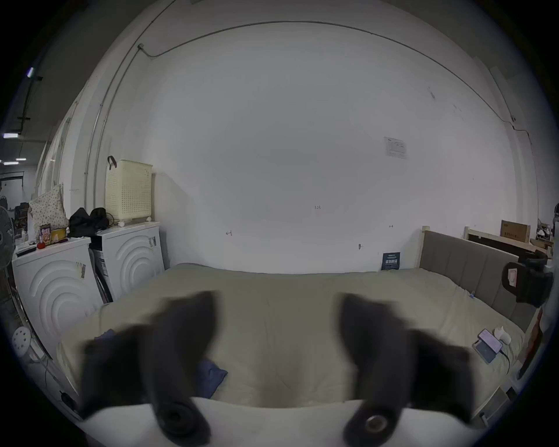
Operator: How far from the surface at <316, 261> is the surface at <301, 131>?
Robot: ~0.951 m
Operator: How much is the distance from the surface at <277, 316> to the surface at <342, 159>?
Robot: ~1.065 m
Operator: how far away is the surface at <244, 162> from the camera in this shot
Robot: ~1.123 m
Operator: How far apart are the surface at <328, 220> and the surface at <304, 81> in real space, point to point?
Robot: ~1.154 m
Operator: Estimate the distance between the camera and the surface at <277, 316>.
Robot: ~0.634 m
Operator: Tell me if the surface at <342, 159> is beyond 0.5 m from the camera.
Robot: Yes
